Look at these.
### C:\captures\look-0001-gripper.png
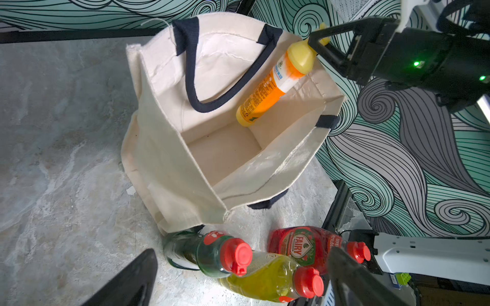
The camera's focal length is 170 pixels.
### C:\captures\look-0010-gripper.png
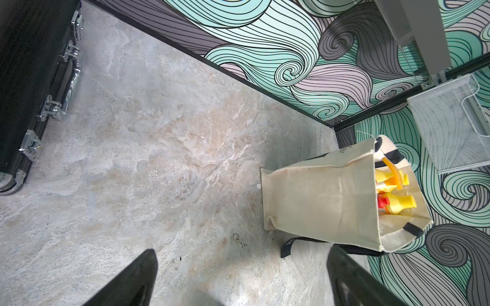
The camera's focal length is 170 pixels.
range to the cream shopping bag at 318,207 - 33 centimeters
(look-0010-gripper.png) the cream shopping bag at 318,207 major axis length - 42 centimeters
